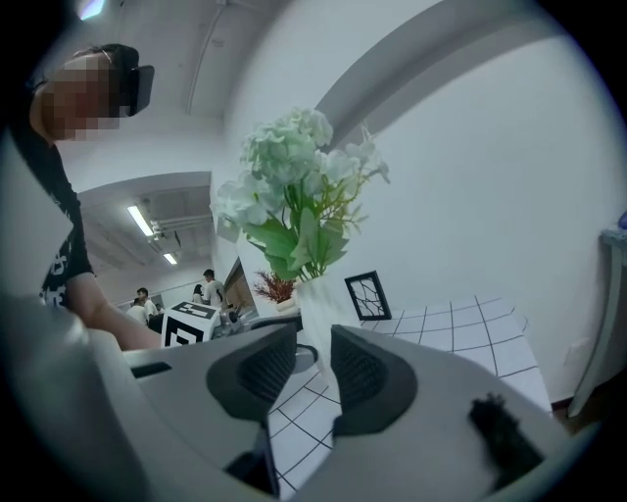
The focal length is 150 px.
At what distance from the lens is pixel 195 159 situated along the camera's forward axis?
1.05m

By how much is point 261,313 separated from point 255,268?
476mm

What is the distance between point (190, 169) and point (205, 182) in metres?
0.21

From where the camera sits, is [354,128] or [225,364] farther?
[354,128]

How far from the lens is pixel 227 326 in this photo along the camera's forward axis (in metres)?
0.18

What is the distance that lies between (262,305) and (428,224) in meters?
1.21

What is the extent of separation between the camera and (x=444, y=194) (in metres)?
0.33

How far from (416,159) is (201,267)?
6.70m

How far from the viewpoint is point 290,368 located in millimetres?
88

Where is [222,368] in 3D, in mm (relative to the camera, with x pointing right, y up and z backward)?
(-36, -46, -44)

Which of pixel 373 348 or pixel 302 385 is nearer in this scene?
pixel 373 348

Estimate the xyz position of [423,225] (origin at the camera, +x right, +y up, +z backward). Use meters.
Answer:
(0.340, 0.080, -0.392)

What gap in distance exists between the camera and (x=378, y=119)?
0.40 metres

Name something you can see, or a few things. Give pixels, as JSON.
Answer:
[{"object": "flowers", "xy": [299, 196]}]

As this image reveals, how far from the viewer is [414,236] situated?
16.51 inches

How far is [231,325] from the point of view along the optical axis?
183 millimetres

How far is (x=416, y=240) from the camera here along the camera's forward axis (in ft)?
1.36

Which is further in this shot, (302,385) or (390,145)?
(390,145)
